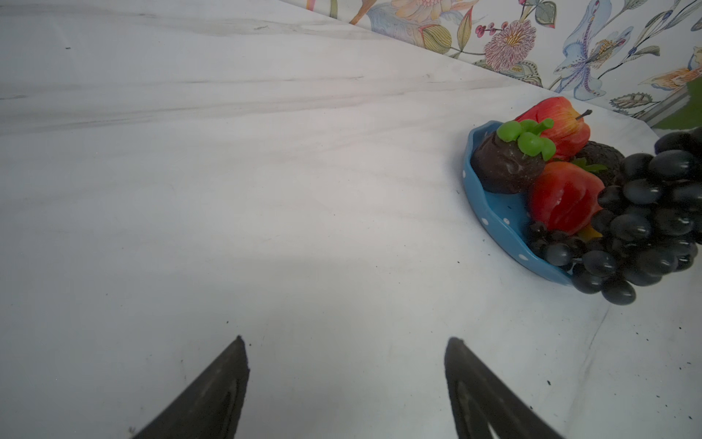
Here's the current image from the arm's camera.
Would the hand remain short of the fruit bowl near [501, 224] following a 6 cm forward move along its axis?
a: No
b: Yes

b

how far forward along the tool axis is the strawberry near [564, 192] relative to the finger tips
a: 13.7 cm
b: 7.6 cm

a

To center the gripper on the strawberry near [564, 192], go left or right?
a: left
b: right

b

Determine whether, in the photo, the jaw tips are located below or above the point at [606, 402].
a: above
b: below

a

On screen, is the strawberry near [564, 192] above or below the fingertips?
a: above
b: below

a

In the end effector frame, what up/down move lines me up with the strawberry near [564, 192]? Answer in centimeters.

0.6 cm up

